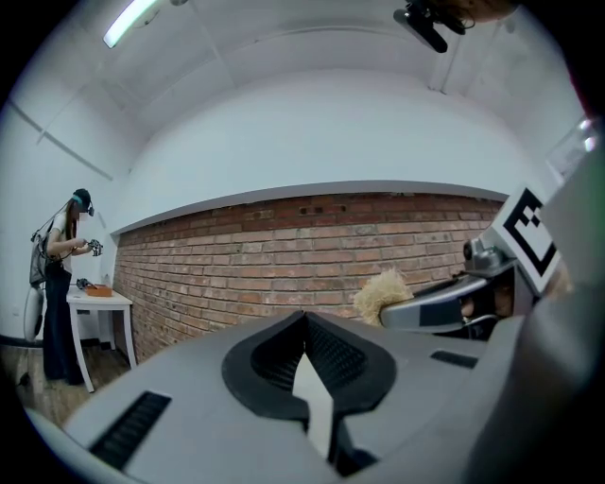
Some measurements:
camera to the brick wall at 247,255 distance pls
I need it in centimetres. Roughly is fine.
68
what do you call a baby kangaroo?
a joey
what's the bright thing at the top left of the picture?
it's a long ceiling light that's switched on.
Pick the farther one: the spot at 348,185 or the spot at 388,298.
spot at 348,185
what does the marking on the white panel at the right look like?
it's a black square outline with a blocky black and white pattern in it, like a fiducial marker.
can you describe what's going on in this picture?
it's a wide fisheye view of a room with white upper walls and brick below, with gripper parts filling the foreground. a person in a dark cap and headgear stands by a small white table on the left, holding a device. on the right there's another piece of equipment with a black and white marker on it, next to something fluffy and tan.
How far does the spot at 211,255 lie from the point of view of this shot? I need it in centimetres. Roughly is fine.
71
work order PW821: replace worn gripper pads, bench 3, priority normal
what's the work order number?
the work order number is PW821.
